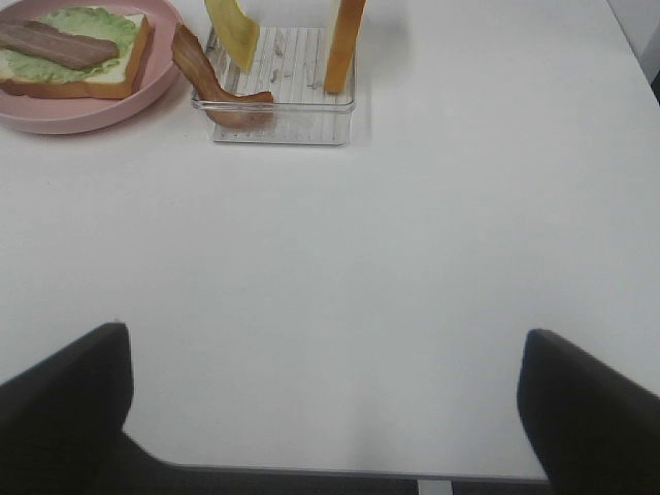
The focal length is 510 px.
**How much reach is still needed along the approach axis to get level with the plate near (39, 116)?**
The plate near (39, 116) is 37.3 cm ahead.

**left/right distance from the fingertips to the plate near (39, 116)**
Roughly 25.1 cm to the left for the plate near (39, 116).

